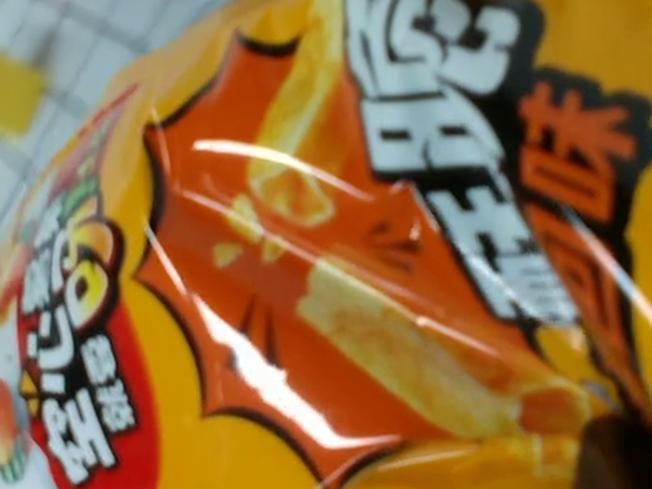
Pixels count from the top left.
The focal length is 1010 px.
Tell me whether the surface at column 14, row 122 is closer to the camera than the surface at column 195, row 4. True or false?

false

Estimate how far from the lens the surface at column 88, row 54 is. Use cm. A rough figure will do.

roughly 43 cm

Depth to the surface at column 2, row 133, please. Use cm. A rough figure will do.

roughly 46 cm

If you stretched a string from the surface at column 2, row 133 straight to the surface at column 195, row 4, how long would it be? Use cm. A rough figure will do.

roughly 14 cm

